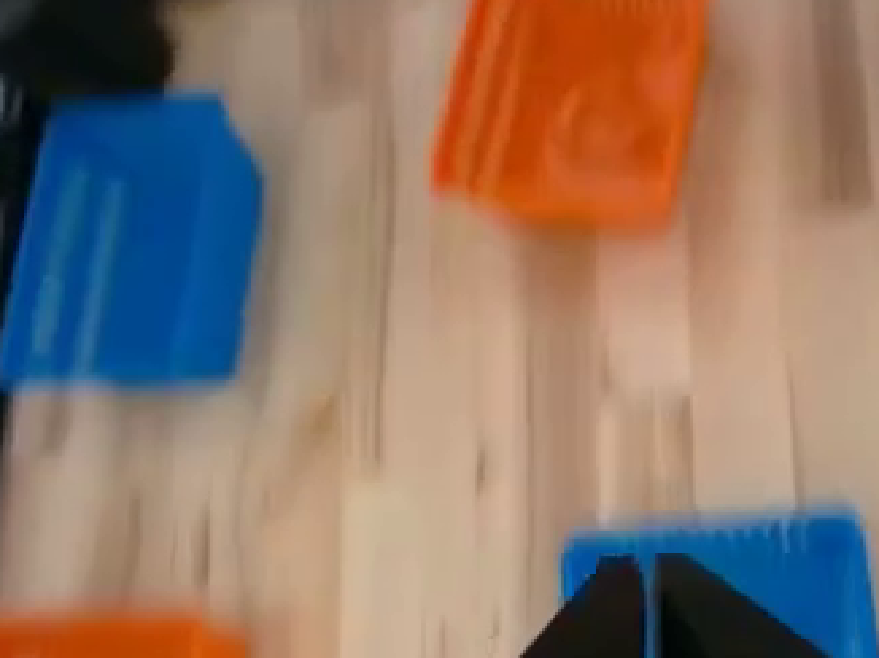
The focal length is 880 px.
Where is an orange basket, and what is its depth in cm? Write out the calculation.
Pixel: (581, 57)
Edges: (459, 57), (693, 96)
Size in pixels = √((693 - 459)² + (96 - 57)²) = 237 px
Physical size ≈ 11.3 cm
Distance from the camera = focal length × physical size / size in pixels = 880 × 11.3 / 237 = 42.0 cm
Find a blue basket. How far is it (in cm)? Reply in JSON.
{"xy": [796, 559], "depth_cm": 33.8}
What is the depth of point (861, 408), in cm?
38.3
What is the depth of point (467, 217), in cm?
45.7
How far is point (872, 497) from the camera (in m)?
0.373
